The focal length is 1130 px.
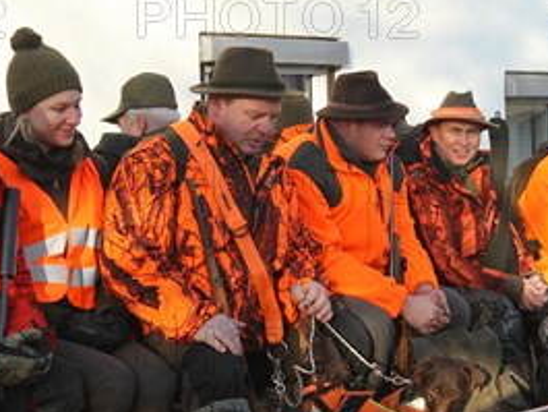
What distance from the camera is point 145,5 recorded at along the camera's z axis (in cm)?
755

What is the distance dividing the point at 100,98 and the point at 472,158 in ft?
9.88

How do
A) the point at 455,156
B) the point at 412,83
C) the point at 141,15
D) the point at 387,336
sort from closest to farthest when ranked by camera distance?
the point at 387,336 → the point at 455,156 → the point at 141,15 → the point at 412,83

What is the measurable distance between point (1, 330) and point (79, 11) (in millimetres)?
4213

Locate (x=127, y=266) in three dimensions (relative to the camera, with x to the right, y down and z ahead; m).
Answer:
(-0.48, 0.20, 3.73)

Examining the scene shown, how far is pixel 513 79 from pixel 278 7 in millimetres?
2856

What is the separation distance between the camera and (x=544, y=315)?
484 cm

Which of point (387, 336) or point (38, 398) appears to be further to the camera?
point (387, 336)

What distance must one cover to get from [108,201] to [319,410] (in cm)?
99

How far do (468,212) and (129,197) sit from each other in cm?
195

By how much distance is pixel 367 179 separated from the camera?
4.52m

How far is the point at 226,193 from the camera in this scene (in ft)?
12.7

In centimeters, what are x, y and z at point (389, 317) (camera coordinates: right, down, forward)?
(44, 42, 425)

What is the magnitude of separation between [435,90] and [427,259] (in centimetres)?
493

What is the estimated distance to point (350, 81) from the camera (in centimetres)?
448

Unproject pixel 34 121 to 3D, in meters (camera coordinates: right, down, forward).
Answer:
(-0.79, -0.28, 3.79)

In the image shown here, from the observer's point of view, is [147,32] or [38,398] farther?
[147,32]

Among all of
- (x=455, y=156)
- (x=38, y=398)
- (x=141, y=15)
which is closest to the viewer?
(x=38, y=398)

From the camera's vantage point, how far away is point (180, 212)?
12.4 ft

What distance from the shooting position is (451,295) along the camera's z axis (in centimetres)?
473

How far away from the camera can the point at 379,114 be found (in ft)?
14.5

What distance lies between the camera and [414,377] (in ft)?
12.8
